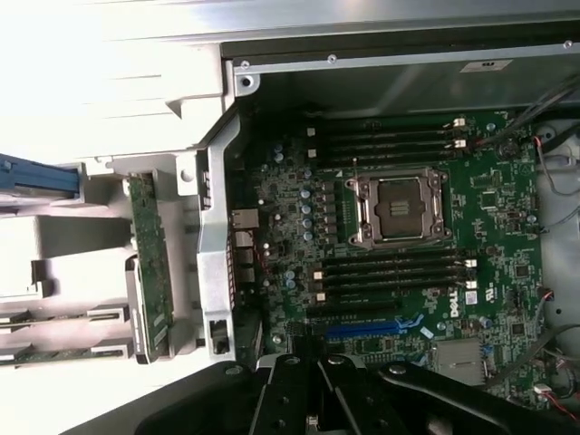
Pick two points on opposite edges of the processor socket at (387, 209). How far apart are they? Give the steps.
Real span ≈ 8.4 cm
Edges: (357, 211), (441, 206)
Apparent span = √((441 − 357)² + (211 − 206)²) = 84 px
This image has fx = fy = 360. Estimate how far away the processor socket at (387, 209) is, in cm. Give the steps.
Depth = focal length × real span ÷ apparent span = 360 × 8.4 ÷ 84 = 36.0 cm
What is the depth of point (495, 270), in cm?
35.9
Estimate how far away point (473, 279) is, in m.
0.35
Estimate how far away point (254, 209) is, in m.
0.33
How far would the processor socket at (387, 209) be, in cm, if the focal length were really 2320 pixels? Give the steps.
Depth = focal length × real span ÷ apparent span = 2320 × 8.4 ÷ 84 = 232.0 cm
